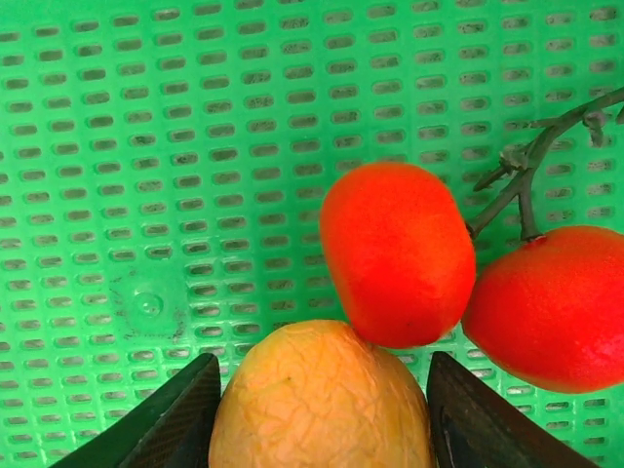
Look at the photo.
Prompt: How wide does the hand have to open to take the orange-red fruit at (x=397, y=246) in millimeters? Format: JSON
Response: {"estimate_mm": 30}

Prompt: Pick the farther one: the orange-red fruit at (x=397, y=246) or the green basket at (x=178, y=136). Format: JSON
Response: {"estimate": "green basket"}

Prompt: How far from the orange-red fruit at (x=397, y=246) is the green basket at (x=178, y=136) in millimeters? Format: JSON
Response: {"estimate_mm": 72}

